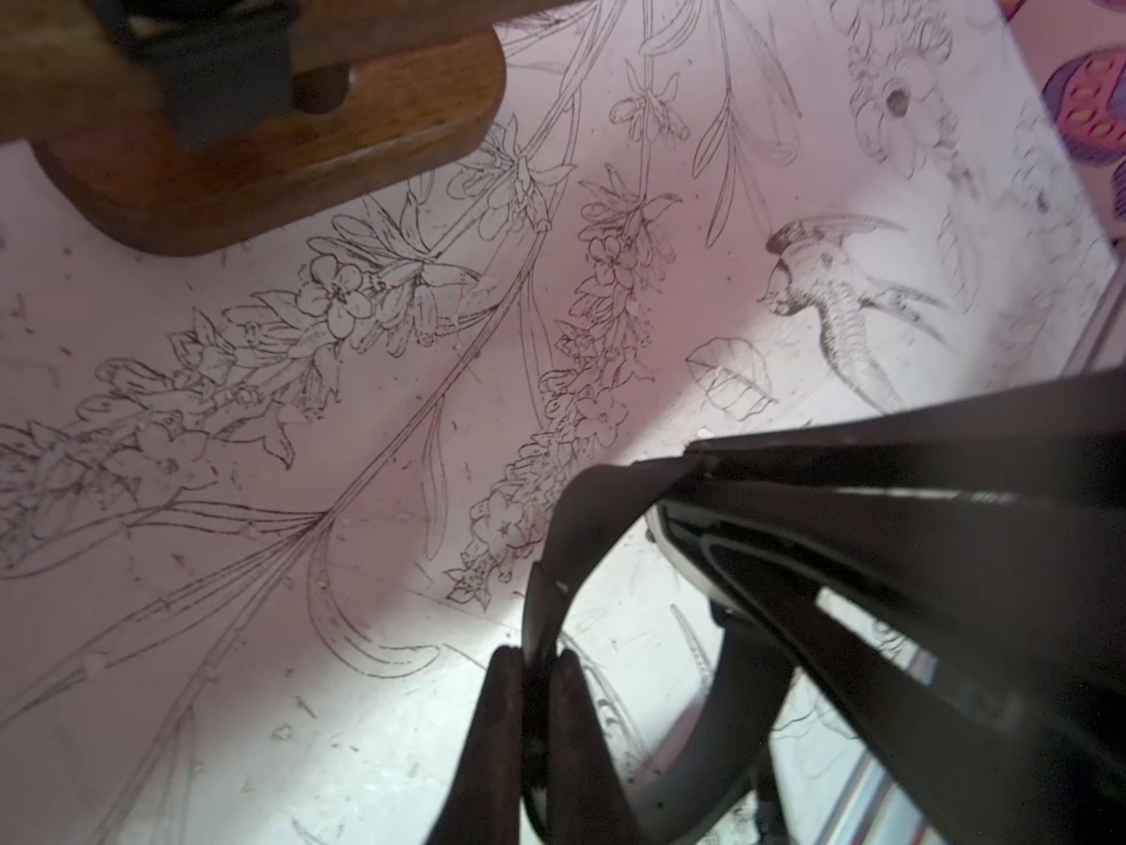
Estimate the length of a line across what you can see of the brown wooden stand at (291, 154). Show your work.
True size ≈ 11.5 cm
Opposite edges: (77, 208), (499, 103)
Size in pixels = √((499 - 77)² + (208 - 103)²) = 435 px
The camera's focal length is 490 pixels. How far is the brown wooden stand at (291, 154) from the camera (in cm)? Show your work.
Depth = focal length × true size / size in pixels = 490 × 11.5 / 435 = 13.0 cm
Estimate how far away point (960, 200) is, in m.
0.296
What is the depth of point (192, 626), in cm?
12.6
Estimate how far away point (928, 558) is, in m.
0.061
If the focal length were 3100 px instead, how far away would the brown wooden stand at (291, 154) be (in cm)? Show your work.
Depth = focal length × true size / size in pixels = 3100 × 11.5 / 435 = 82.0 cm
